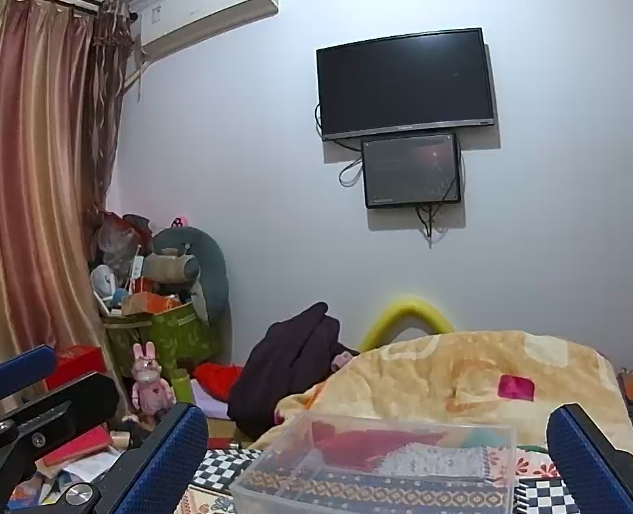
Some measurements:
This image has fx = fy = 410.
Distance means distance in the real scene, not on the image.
Q: How far off is the spot at [303, 193] from the spot at [261, 67]?
A: 0.70 m.
Q: Quick one: depth of the spot at [303, 193]?
A: 1.87 m.
Q: i need the depth for the spot at [465, 239]
A: 1.63 m.
Q: depth from camera for the spot at [312, 155]
A: 1.83 m.
Q: Distance, the spot at [105, 348] to the spot at [396, 415]?
A: 1.56 m.
Q: Does the spot at [396, 415] appear closer to the camera than the spot at [43, 180] in this picture?
A: Yes.
